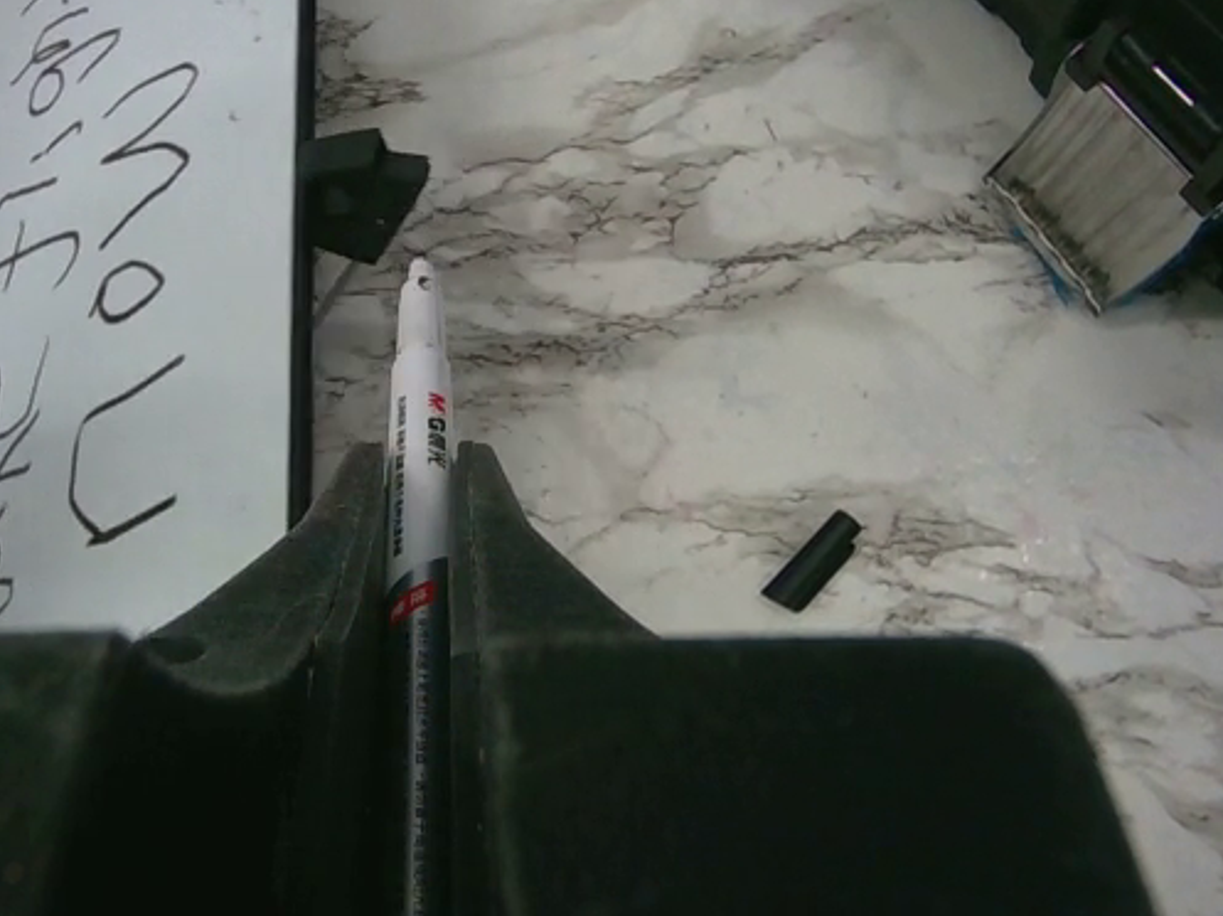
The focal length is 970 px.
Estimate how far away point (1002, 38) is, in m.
0.39
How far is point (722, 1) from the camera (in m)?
0.43
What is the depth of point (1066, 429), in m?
0.34
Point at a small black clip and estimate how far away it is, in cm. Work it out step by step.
Pixel: (360, 185)
Opposite edges: (299, 161), (402, 220)
Span in pixels = sqrt((402 - 299)^2 + (220 - 161)^2) = 119 px
True span: about 3.7 cm
Depth = focal length * true span / span in pixels = 970 * 3.7 / 119 = 30.2 cm
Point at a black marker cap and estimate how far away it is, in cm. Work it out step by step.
Pixel: (798, 582)
Opposite edges: (777, 604), (856, 522)
Span in pixels = sqrt((856 - 777)^2 + (604 - 522)^2) = 114 px
True span: about 4.0 cm
Depth = focal length * true span / span in pixels = 970 * 4.0 / 114 = 34.0 cm
